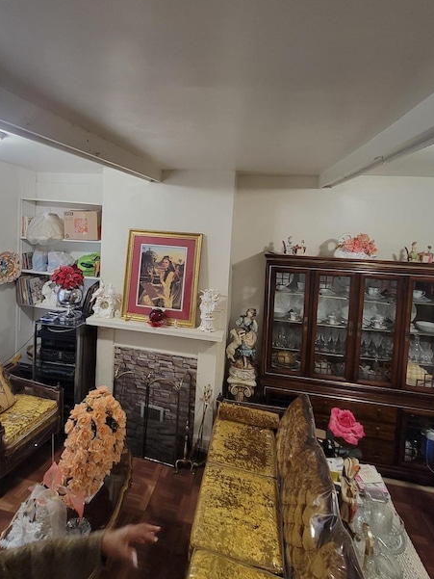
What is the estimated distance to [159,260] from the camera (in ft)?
9.31

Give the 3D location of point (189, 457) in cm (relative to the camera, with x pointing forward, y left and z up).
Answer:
(293, 26, -135)

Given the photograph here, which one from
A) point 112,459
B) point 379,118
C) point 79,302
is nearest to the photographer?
point 379,118

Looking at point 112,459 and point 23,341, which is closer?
point 112,459

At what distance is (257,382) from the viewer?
10.5 feet

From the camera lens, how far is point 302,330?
9.62 ft

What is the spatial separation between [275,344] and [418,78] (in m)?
2.39

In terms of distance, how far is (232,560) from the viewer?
5.86 feet

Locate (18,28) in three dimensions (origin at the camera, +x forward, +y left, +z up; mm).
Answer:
(608, 448, 591)

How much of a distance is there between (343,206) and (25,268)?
3.33 metres

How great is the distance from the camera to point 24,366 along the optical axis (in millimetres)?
3353

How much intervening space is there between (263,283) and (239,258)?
13.0 inches

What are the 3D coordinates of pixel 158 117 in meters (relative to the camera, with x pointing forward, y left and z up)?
(1.23, 0.24, 0.72)

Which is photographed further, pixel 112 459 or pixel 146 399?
pixel 146 399

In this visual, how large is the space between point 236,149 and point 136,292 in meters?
1.59

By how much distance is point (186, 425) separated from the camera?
9.77 ft

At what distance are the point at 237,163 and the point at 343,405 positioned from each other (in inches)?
83.5

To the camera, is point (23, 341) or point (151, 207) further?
point (23, 341)

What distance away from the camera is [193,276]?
277cm

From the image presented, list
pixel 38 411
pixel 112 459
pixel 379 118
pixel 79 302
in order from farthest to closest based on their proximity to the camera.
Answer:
1. pixel 79 302
2. pixel 38 411
3. pixel 112 459
4. pixel 379 118

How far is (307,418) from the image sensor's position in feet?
7.73

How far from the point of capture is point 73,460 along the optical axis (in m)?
1.80

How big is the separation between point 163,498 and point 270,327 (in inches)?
59.2
